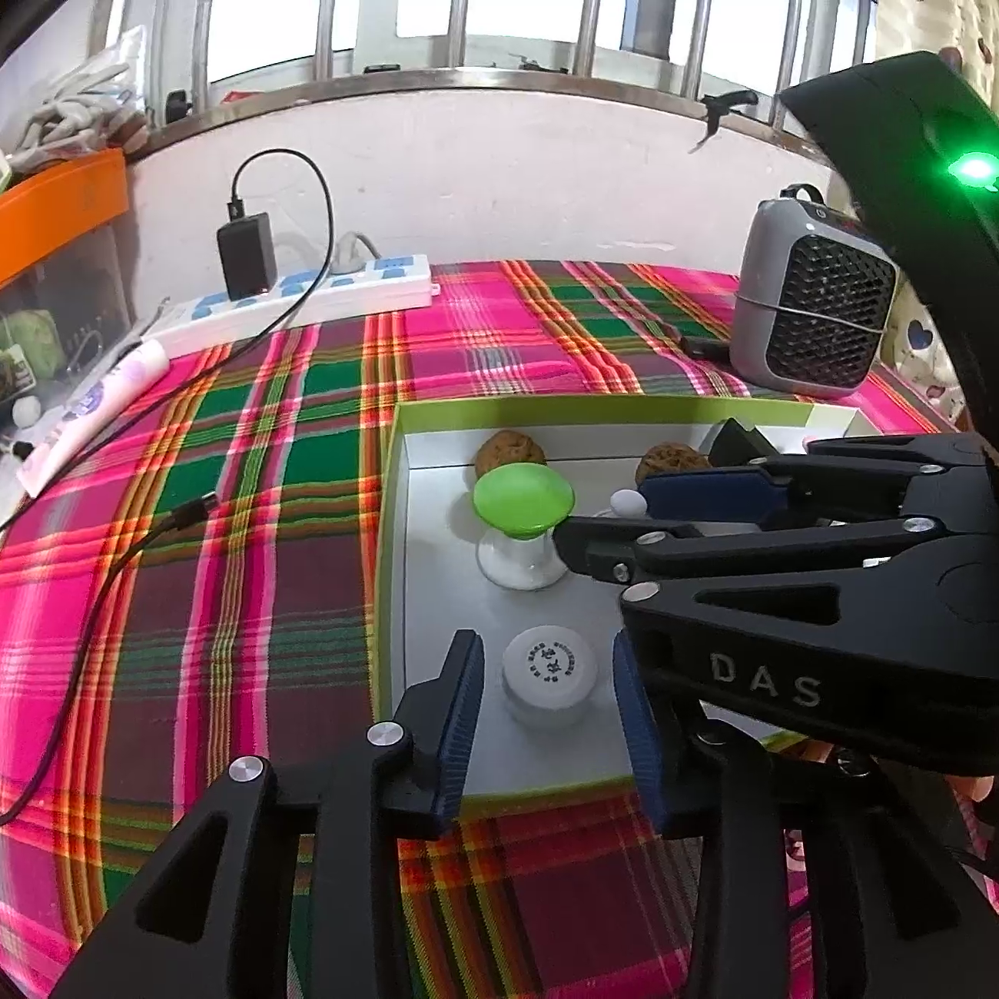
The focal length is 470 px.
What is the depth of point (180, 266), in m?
0.348
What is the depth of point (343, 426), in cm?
22.1
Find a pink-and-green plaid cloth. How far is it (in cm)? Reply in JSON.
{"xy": [229, 646], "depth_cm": 13.5}
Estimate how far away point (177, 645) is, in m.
0.131
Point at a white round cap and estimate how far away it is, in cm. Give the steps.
Position in the image: (549, 674)
Opposite edges: (502, 676), (596, 676)
Size in the image = 596 - 502 = 94 px
Real size ≈ 2.5 cm
Depth = focal length * real size / size in the image = 470 * 2.5 / 94 = 12.5 cm
